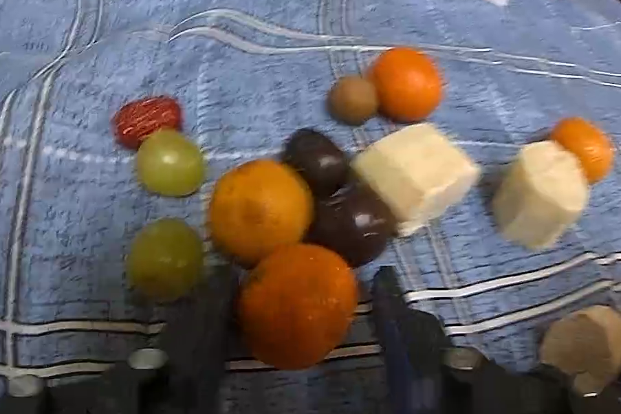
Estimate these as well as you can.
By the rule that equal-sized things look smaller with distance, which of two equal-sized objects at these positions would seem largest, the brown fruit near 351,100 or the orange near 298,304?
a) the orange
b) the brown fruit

a)

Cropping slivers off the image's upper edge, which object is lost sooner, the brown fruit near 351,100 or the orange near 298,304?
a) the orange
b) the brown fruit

b)

